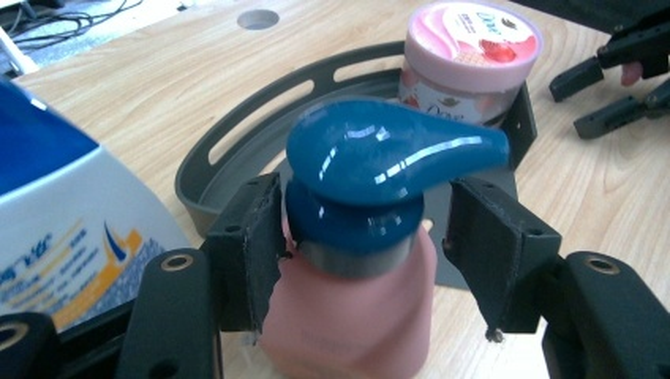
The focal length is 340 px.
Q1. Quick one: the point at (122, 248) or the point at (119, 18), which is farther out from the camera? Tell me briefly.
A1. The point at (119, 18) is further.

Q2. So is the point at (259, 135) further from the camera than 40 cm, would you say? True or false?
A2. False.

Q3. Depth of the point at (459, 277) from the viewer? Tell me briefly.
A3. Roughly 21 cm.

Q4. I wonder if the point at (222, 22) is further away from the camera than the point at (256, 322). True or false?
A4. True.

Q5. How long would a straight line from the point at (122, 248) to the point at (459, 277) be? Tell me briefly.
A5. I'd say 18 cm.

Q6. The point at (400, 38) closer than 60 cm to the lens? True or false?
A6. True.

